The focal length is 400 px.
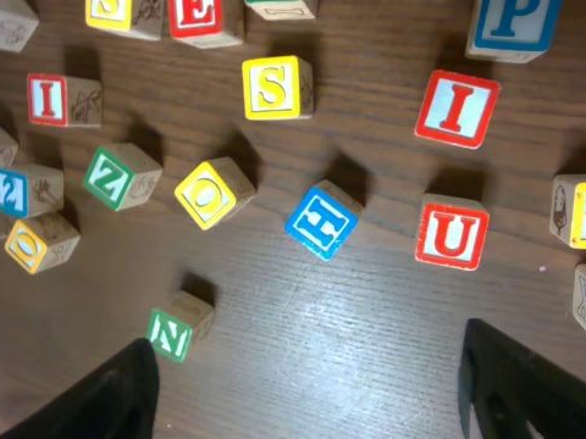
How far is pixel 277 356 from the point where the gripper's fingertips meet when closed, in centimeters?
18.5

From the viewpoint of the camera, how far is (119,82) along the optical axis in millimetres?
258

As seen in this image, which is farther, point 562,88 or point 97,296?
point 97,296

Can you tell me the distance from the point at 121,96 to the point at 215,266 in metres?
0.128

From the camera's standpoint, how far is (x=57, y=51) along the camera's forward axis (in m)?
0.267

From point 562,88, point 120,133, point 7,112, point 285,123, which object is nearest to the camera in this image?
point 562,88

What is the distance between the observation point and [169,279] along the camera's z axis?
28.2cm

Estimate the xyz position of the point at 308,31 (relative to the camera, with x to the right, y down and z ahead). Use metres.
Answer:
(0.008, -0.104, 0.218)

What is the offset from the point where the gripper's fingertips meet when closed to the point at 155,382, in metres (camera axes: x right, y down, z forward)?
(-0.034, 0.005, 0.002)

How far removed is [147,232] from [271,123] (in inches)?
4.69

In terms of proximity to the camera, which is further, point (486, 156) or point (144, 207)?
point (144, 207)

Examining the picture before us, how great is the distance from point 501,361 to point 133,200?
0.232 metres

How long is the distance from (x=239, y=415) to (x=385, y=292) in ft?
0.484

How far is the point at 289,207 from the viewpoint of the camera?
24.4cm

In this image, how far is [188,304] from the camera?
26.8cm

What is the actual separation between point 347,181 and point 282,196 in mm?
41

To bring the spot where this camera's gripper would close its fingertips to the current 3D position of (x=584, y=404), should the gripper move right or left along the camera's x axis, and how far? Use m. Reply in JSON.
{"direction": "right", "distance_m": 0.042}

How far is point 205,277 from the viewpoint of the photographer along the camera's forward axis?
10.73 inches

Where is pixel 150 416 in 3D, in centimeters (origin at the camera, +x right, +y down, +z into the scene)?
(-3.3, 4.6, 9.2)

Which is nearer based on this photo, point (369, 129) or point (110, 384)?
point (110, 384)

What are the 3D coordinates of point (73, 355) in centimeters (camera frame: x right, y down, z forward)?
(-18.1, 11.2, 32.7)

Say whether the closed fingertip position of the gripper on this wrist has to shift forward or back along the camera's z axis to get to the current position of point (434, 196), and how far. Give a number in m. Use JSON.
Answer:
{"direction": "forward", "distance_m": 0.114}

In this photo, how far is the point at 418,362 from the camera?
0.242 metres

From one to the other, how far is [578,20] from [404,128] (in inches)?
3.59

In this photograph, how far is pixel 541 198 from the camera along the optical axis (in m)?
0.203

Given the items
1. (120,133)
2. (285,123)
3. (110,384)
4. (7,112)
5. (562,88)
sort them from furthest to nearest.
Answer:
(7,112), (120,133), (285,123), (562,88), (110,384)

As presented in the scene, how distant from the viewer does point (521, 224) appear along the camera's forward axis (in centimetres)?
20.9
